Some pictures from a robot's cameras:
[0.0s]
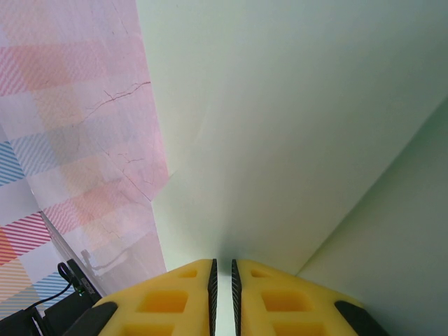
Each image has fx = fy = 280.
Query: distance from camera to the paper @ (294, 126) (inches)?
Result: By my estimate, the paper @ (294, 126) is 2.3 inches from the camera.
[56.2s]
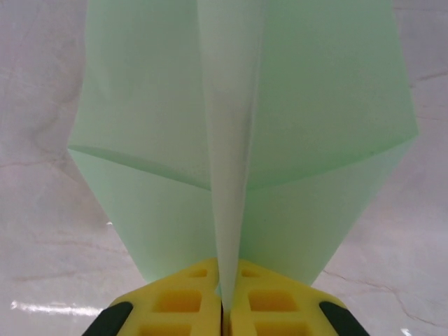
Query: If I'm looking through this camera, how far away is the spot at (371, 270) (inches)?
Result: From the lens, the spot at (371, 270) is about 4.4 inches away.
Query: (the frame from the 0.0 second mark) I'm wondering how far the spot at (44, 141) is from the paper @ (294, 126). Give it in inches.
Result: Taking depth into account, the paper @ (294, 126) and the spot at (44, 141) are 11.1 inches apart.
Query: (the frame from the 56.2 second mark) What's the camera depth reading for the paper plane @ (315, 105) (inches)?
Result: The distance from the camera to the paper plane @ (315, 105) is 3.6 inches.
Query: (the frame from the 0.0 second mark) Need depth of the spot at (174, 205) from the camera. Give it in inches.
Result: In camera coordinates, the spot at (174, 205) has a depth of 4.4 inches.
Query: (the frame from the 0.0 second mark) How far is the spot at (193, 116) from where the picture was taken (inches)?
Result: The spot at (193, 116) appears at a camera distance of 3.2 inches.
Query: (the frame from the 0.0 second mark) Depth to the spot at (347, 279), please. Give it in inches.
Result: Along the camera's viewing axis, the spot at (347, 279) is 2.4 inches out.
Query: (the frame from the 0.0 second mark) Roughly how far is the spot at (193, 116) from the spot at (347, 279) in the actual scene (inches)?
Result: Going straight from the spot at (193, 116) to the spot at (347, 279) covers 2.3 inches.
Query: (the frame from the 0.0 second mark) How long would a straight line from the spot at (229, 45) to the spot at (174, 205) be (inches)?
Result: As the crow flies, the spot at (229, 45) to the spot at (174, 205) is 2.7 inches.
